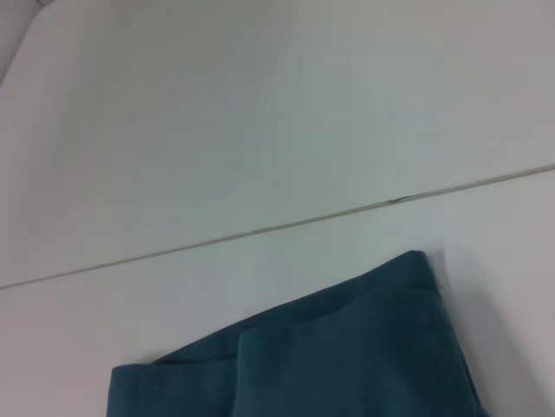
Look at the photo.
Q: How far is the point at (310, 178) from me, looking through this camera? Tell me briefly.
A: The point at (310, 178) has a depth from the camera of 40.3 cm.
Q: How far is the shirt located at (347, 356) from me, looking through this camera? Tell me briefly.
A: The shirt located at (347, 356) has a depth from the camera of 30.1 cm.
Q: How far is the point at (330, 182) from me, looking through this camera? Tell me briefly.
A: The point at (330, 182) has a depth from the camera of 38.9 cm.
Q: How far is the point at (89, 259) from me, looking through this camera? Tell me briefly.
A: The point at (89, 259) has a depth from the camera of 50.4 cm.
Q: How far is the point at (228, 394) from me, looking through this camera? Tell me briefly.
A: The point at (228, 394) has a depth from the camera of 33.9 cm.
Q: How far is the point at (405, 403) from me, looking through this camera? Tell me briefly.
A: The point at (405, 403) has a depth from the camera of 26.8 cm.
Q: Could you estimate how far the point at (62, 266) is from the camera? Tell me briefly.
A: In this image, the depth of the point at (62, 266) is roughly 52.2 cm.
